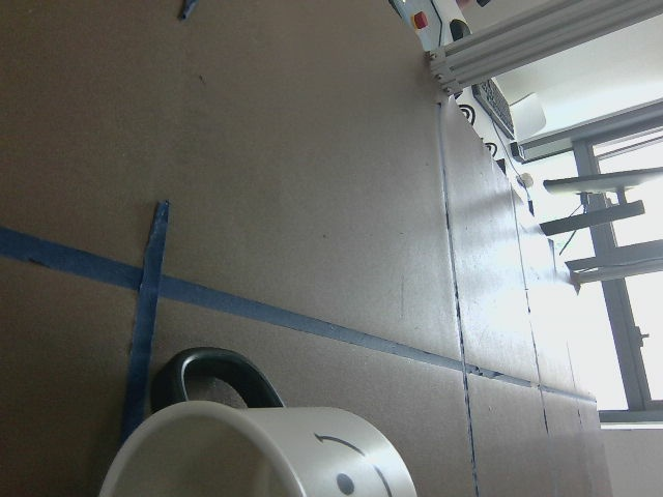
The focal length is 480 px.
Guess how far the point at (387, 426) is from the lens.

Approximately 0.351 m

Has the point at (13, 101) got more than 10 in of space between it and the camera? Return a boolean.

False

